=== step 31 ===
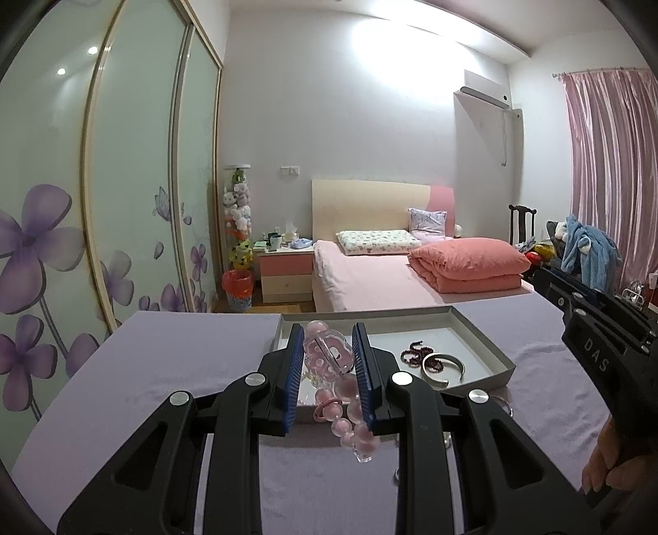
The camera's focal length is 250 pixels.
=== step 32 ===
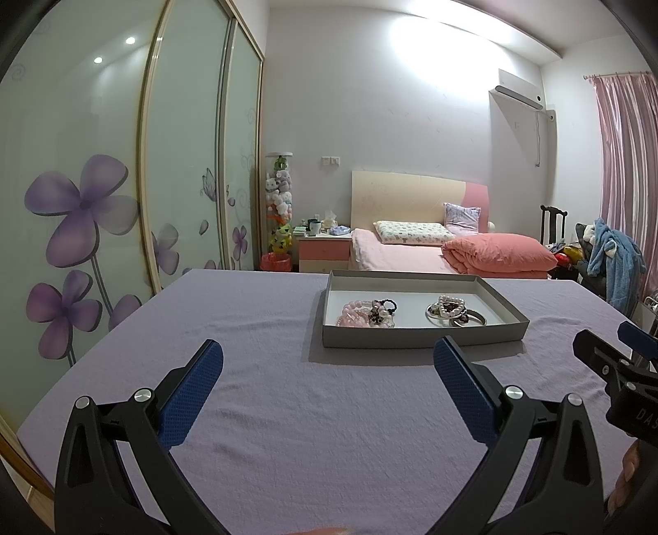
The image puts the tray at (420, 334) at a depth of 0.30 metres.
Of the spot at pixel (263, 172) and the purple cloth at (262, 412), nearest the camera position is the purple cloth at (262, 412).
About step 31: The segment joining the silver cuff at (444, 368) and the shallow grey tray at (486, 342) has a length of 0.08 metres.
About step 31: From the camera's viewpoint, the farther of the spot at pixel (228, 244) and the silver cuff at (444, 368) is the spot at pixel (228, 244).
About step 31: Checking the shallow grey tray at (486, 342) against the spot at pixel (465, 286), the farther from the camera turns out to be the spot at pixel (465, 286).
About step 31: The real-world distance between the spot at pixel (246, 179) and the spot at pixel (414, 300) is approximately 1.70 metres.
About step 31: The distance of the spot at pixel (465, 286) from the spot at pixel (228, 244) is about 1.85 metres.
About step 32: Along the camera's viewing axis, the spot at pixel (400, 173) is 2.18 metres out.
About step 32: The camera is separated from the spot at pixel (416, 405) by 0.22 metres.
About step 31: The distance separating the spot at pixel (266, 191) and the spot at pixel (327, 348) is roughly 2.18 metres.
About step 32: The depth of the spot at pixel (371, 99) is 1.95 metres.
